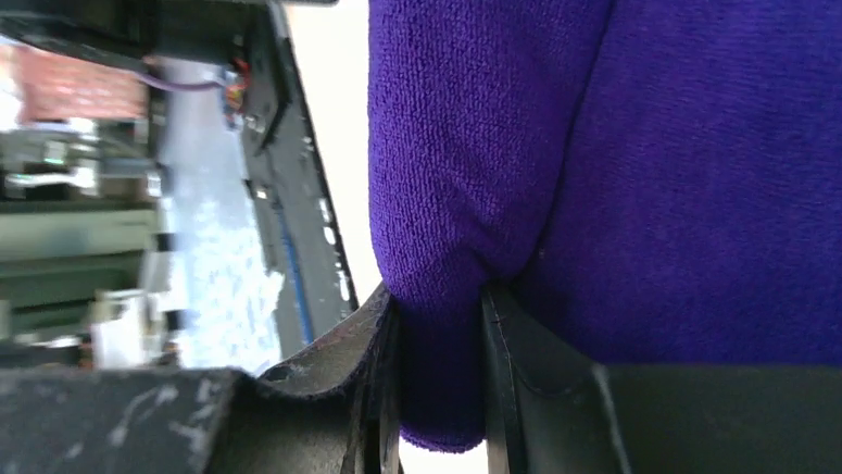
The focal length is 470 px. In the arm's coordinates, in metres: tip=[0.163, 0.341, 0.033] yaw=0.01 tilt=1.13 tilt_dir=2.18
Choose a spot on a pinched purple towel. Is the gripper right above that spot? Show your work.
Pinched purple towel: pixel (648, 109)
Going straight down, the gripper lands at: (457, 279)
Offset right in the picture ~ 0.060 m
Offset up in the picture ~ 0.046 m
Picture right, in the arm's axes = (cos(yaw), sin(yaw)) = (cos(0.01), sin(0.01)) = (1.000, 0.010)
Picture up, in the arm's axes = (-sin(yaw), cos(yaw)) = (-0.010, 1.000)
Move = offset right * picture right + offset up * picture up = 0.060 * (1.000, 0.010) + 0.046 * (-0.010, 1.000) = (0.060, 0.047) m
New position = tip + move = (0.163, 0.341) + (0.060, 0.047) = (0.223, 0.388) m
Length of the move = sqrt(0.060**2 + 0.047**2) = 0.076 m
Lined up (within 0.02 m)? 0.076 >= 0.02, so no
